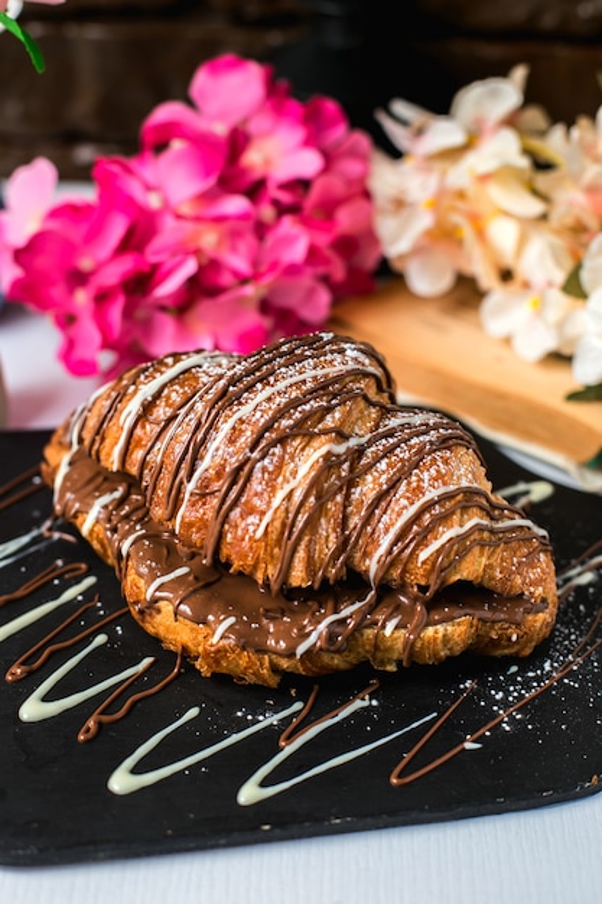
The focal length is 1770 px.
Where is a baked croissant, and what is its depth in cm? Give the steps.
Location: (299, 516)
Endpoints: (52, 438), (555, 594)
Apparent span = sqrt((555 - 52)^2 + (594 - 438)^2) = 527 px
True span: about 16.0 cm
Distance = focal length * true span / apparent span = 1770 * 16.0 / 527 = 53.7 cm
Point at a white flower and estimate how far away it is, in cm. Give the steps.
Location: (530, 319)
Endpoints: (481, 312), (575, 325)
Apparent span = sqrt((575 - 481)^2 + (325 - 312)^2) = 95 px
True span: about 3.8 cm
Distance = focal length * true span / apparent span = 1770 * 3.8 / 95 = 70.8 cm
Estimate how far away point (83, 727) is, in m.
0.516
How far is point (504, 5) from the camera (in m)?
0.827
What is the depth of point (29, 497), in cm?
61.8
